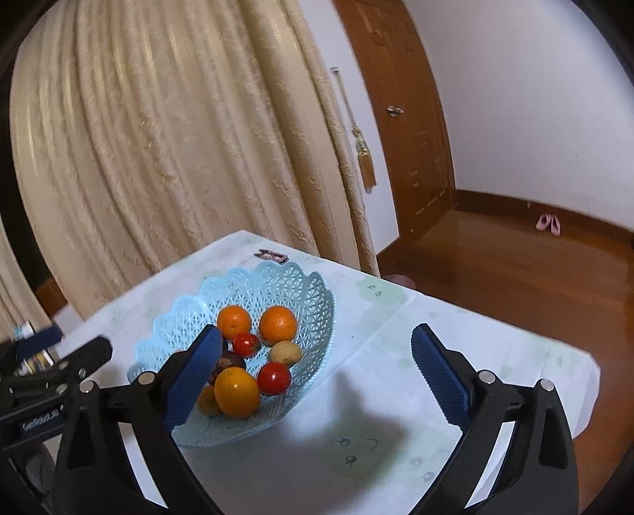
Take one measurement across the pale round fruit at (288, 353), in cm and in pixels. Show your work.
Real size ~ 2.7 cm
Edge pixels: (271, 347), (301, 358)
Size in pixels = sqrt((301 - 271)**2 + (358 - 347)**2) = 32 px
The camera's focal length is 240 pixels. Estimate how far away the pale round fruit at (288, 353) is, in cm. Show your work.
Distance = focal length * real size / size in pixels = 240 * 2.7 / 32 = 20.2 cm
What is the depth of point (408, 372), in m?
0.165
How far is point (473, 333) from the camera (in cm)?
17.2
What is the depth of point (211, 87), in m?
0.593
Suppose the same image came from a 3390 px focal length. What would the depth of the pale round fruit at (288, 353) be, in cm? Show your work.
Distance = focal length * real size / size in pixels = 3390 * 2.7 / 32 = 286.0 cm
